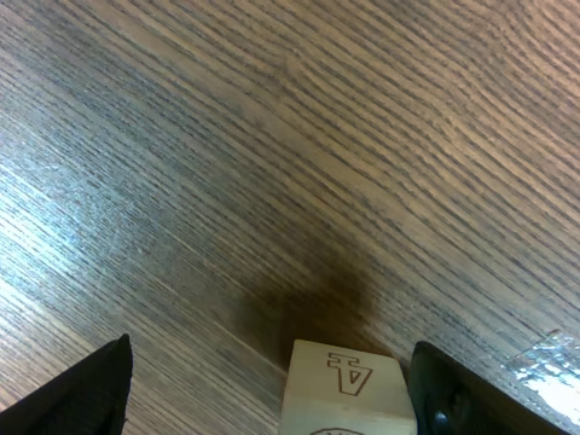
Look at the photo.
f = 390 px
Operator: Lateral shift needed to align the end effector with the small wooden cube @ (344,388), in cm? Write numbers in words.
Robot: Two centimetres right.
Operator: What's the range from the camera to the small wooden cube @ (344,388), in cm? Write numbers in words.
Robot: Nine centimetres.
